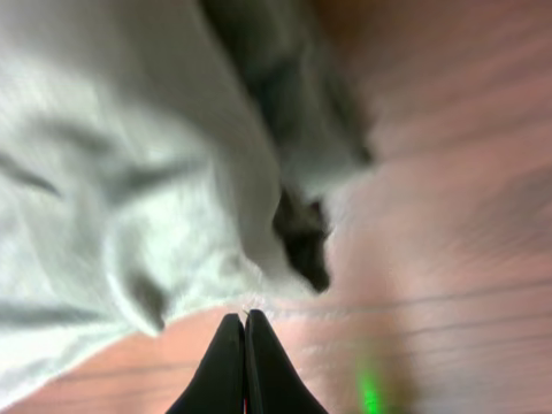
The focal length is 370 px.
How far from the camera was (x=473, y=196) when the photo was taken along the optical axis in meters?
0.120

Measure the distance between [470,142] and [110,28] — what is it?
0.099 m

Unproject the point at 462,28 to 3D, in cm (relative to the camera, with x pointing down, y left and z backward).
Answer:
(-4.1, -4.3, -9.0)

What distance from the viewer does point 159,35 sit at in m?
0.087

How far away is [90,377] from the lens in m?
0.187

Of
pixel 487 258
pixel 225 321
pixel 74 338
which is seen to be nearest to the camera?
pixel 225 321

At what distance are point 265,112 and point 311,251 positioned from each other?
0.053m

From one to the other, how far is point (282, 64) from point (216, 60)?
16mm

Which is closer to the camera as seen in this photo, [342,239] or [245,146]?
[245,146]

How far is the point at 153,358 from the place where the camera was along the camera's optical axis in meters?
0.175

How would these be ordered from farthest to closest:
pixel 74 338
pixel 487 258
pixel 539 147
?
pixel 74 338 > pixel 487 258 > pixel 539 147

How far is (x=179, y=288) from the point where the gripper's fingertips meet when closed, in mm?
50

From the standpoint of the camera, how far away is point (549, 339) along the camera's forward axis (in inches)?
6.59

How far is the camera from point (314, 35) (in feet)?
0.293

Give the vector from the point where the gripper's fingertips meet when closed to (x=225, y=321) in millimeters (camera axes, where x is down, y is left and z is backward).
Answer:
(-7, 3, 5)

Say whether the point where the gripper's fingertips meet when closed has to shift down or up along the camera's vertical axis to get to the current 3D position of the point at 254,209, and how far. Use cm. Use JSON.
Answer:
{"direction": "up", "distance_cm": 3.4}

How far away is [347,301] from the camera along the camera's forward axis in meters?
0.151

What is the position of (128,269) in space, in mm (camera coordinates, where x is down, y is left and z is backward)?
(23, 53, -130)

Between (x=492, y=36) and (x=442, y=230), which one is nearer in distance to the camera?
(x=492, y=36)

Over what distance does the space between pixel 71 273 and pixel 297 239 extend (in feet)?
0.275

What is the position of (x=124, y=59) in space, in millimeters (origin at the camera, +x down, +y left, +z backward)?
(-37, 38, -89)

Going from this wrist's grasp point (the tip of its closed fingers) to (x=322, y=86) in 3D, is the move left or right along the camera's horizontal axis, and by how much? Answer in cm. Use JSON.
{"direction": "right", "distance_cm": 2.1}

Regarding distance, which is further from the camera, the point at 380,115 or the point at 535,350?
the point at 535,350

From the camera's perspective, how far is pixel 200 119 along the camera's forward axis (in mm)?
98

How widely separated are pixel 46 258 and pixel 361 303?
0.121m

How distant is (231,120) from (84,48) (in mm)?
40

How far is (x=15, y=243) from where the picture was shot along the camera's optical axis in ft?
0.409
